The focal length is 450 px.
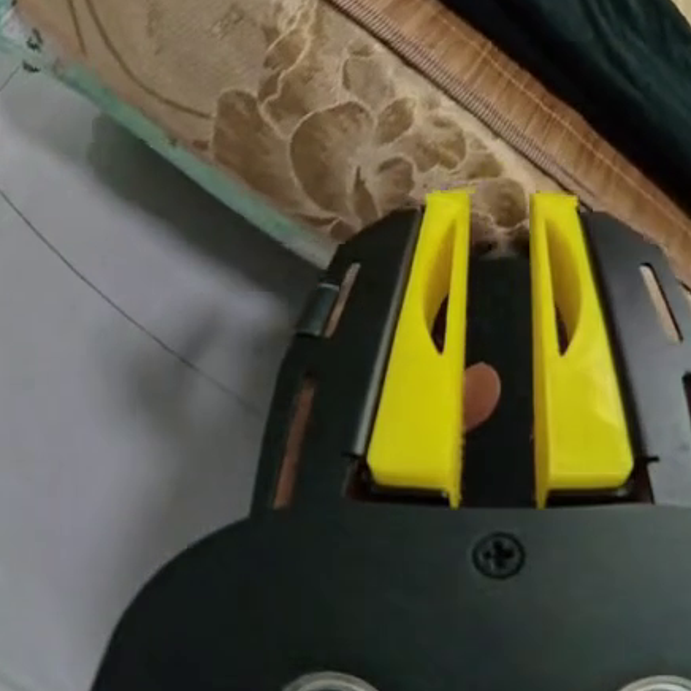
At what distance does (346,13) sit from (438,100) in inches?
3.85

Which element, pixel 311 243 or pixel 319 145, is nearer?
pixel 319 145

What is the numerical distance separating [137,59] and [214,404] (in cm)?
66.8

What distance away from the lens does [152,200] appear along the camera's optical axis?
2.831 ft

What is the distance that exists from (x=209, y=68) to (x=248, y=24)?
5.4 cm

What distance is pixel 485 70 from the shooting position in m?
0.291

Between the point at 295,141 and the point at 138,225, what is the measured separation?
64.3cm

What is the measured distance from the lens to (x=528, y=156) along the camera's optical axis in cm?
29.8

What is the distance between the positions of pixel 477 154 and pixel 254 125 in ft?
0.615

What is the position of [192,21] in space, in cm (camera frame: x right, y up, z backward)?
(-14.3, 23.9, -29.4)

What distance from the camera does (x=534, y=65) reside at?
11.53 inches

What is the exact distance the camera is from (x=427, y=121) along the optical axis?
0.294 m

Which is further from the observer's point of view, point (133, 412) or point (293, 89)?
point (133, 412)

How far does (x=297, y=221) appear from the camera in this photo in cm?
43.5

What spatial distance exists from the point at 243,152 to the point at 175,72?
95 millimetres

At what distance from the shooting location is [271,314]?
929mm

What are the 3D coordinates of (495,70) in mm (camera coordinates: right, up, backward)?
(111, 216, -293)

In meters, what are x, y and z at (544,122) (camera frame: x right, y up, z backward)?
(0.155, 0.176, -0.301)

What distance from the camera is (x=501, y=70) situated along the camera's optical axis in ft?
0.964

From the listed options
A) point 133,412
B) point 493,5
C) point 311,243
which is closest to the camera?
point 493,5

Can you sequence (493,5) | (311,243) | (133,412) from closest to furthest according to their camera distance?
(493,5) < (311,243) < (133,412)

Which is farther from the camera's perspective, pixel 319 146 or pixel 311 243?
pixel 311 243

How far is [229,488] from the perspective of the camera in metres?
0.909
